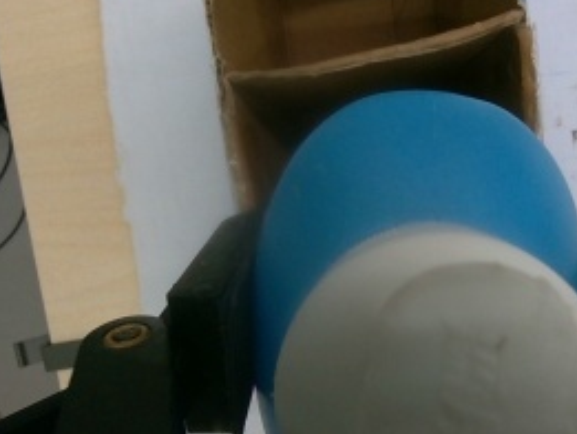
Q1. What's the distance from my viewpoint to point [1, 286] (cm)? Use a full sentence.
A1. Relative to the camera, point [1, 286] sits at a depth of 113.4 centimeters.

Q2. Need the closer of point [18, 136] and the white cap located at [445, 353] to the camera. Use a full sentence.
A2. Between point [18, 136] and the white cap located at [445, 353], the one that comes first in depth is the white cap located at [445, 353].

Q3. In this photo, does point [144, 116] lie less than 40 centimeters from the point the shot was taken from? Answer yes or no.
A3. yes

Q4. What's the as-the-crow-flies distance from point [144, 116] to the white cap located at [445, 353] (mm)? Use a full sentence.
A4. The 3D distance between point [144, 116] and the white cap located at [445, 353] comes to 324 millimeters.

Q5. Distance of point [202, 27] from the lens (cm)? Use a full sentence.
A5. The camera is separated from point [202, 27] by 33.0 centimeters.

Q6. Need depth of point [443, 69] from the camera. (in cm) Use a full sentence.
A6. In this image, the depth of point [443, 69] is roughly 17.3 centimeters.

